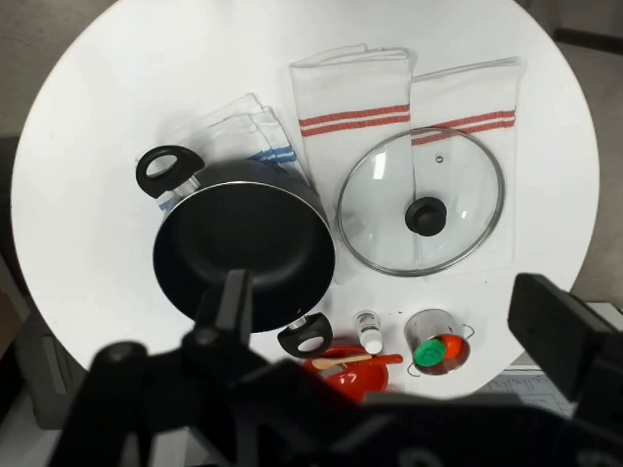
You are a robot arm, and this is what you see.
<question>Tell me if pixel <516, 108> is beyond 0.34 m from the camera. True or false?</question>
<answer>True</answer>
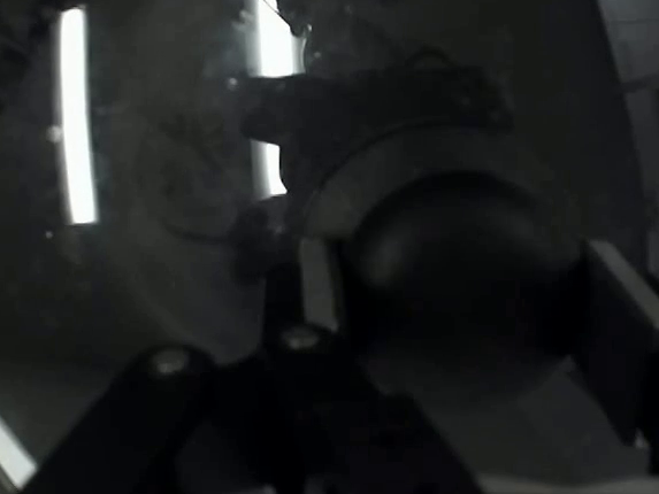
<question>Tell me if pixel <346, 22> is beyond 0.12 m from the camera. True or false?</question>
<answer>True</answer>
